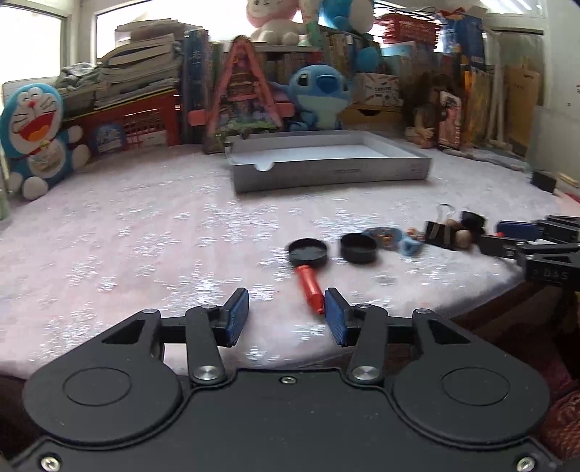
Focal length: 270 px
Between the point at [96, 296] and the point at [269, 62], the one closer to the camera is the point at [96, 296].
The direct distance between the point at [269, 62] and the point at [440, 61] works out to 59 cm.
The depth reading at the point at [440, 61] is 68 cm.
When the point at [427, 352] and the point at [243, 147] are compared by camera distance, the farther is the point at [243, 147].
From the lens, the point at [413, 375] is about 5 cm away.
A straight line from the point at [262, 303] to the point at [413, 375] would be 12 cm long.
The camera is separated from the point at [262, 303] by 17 cm.
